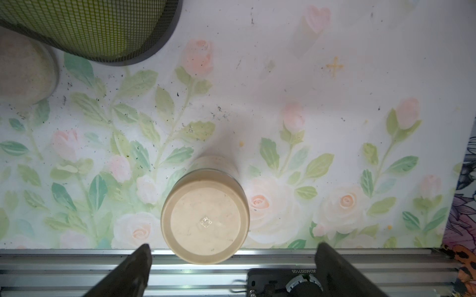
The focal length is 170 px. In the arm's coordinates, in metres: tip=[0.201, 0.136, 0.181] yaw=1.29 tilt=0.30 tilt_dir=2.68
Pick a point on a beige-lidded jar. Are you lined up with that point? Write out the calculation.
Beige-lidded jar: at (205, 210)
Going straight down, the gripper lands at: (231, 203)
Error right in the picture ≈ -0.023 m
Error up in the picture ≈ -0.007 m
Picture right, in the arm's axes = (cos(yaw), sin(yaw)) = (cos(1.29), sin(1.29)) = (0.277, 0.961)
Picture up, in the arm's axes = (-sin(yaw), cos(yaw)) = (-0.961, 0.277)
Move = error right * picture right + error up * picture up = -0.023 * (0.277, 0.961) + (-0.007) * (-0.961, 0.277) = (0.000, -0.024) m
Target = tip + move = (0.201, 0.136) + (0.000, -0.024) = (0.201, 0.112) m
Length of the move = sqrt(0.000^2 + (-0.024)^2) = 0.024 m
Lined up (within 0.02 m)? 0.024 >= 0.02, so no
